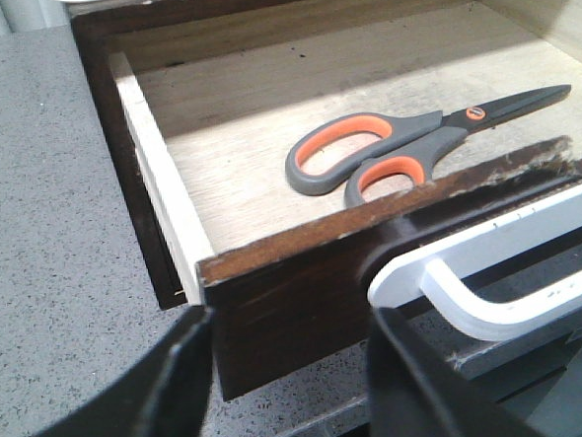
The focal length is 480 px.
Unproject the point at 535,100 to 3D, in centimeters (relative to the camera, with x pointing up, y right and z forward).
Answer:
(7.6, 15.6, 31.0)

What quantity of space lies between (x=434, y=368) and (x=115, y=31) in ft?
0.623

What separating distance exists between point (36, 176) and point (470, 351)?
0.390 metres

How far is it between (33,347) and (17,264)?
7.8 cm

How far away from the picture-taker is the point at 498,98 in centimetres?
32.0

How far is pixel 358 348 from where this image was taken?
0.328 metres

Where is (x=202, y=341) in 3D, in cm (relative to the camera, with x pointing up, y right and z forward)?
(-2.4, -1.7, 9.6)

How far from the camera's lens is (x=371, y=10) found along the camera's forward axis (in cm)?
37.5

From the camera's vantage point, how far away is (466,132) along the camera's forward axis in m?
0.286

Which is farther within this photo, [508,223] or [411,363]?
[508,223]

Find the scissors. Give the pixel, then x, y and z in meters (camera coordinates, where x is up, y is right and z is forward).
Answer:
[411,152], at (0.036, 0.066, 0.263)

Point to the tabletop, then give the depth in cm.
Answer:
(45, 231), 39.8 cm

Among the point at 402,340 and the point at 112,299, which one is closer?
the point at 402,340

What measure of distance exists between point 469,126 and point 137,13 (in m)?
0.193

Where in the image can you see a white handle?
[490, 291]

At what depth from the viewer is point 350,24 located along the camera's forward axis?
1.224ft

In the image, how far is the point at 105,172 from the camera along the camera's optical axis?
0.448 meters

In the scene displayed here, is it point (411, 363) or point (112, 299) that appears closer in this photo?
point (411, 363)

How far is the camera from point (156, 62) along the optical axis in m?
0.326

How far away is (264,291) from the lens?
0.474 feet

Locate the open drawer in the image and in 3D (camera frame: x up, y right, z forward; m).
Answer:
[274,270], at (-0.015, -0.005, 0.140)
